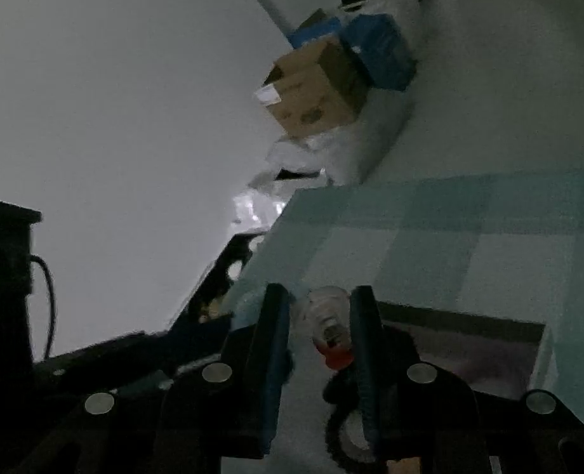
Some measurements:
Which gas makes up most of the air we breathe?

Nitrogen

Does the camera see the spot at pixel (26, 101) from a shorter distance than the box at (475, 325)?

No

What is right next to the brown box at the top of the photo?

A blue box or container is right next to it.

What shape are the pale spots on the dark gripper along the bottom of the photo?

They are round, like small discs.

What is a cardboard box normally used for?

Storing or shipping things

